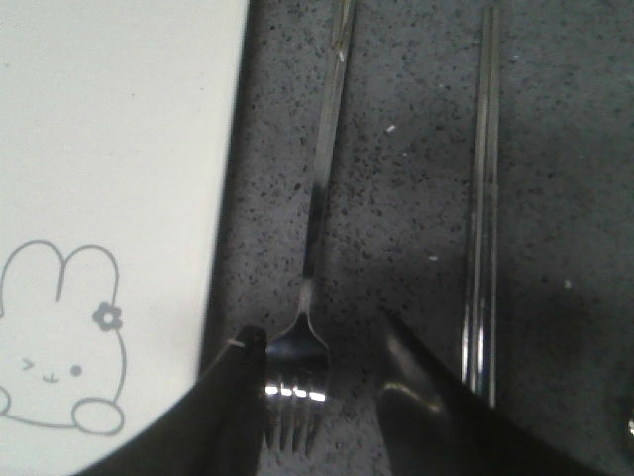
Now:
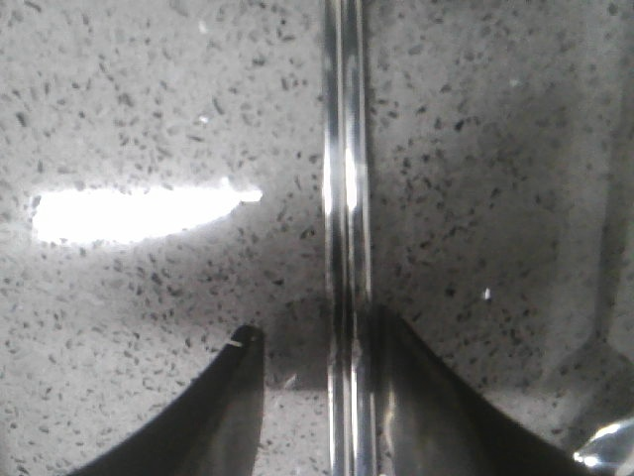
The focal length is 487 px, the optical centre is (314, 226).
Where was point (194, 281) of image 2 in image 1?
[380, 248]
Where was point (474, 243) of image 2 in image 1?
[560, 246]
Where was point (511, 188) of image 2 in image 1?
[583, 215]
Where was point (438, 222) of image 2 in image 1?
[538, 230]
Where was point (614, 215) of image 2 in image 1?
out of view
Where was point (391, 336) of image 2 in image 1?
on the gripper
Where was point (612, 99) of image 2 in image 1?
out of view
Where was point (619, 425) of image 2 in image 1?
out of view
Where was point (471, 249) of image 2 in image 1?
[558, 250]
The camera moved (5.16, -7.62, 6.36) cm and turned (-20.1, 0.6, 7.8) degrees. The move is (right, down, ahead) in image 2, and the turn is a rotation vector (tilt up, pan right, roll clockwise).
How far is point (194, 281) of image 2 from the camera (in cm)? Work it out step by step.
In image 1: (380, 248)
Lens distortion: small
With the camera's turn undone = (380, 248) rotated by (20.1, -0.6, -7.8) degrees = (368, 63)
Parallax in y = 63 − 281 = -218 px
Pixels from centre = 63 − 226 = -163 px
Depth = (focal length × move down − pixels from centre × move ahead) / parallax = (487 × (-7.62) − (-163) × 6.36) / (-218) = (-3710.94 − (-1036.68)) / (-218) = -2674.26 / (-218) = 12.3 cm
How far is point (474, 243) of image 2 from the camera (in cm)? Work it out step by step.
In image 1: (560, 246)
Lens distortion: small
With the camera's turn undone = (560, 246) rotated by (20.1, -0.6, -7.8) degrees = (557, 35)
Parallax in y = 35 − 243 = -208 px
Pixels from centre = 35 − 226 = -191 px
Depth = (focal length × move down − pixels from centre × move ahead) / parallax = (487 × (-7.62) − (-191) × 6.36) / (-208) = (-3710.94 − (-1214.76)) / (-208) = -2496.18 / (-208) = 12.0 cm
